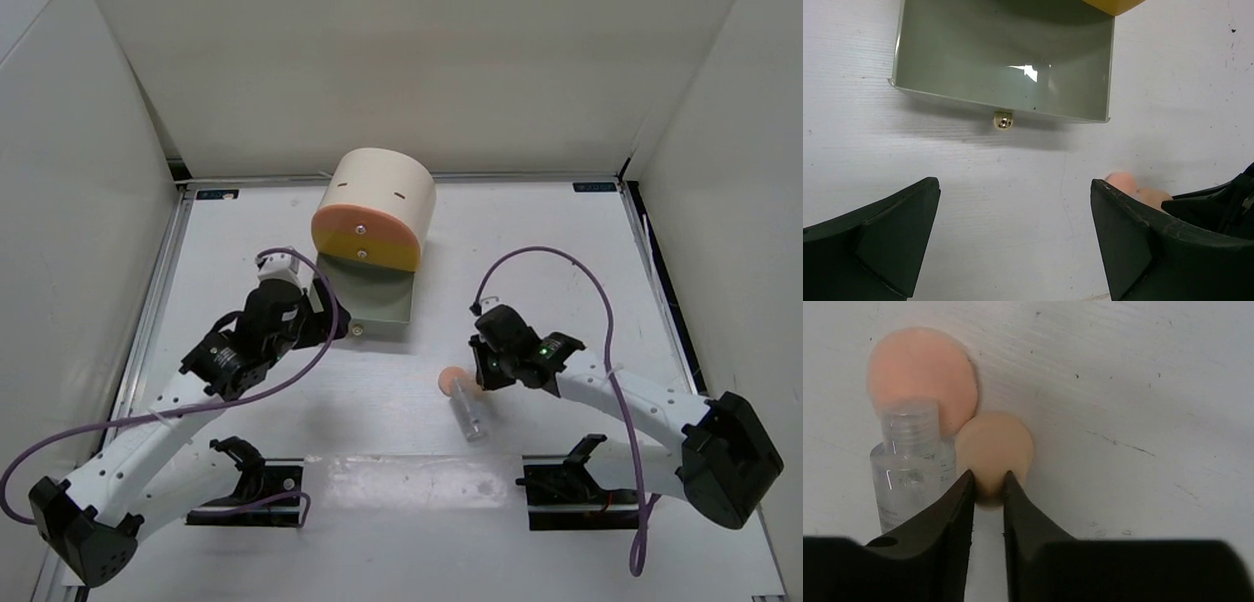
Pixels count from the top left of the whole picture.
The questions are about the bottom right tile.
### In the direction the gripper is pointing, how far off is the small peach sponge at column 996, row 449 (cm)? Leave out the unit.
1.7

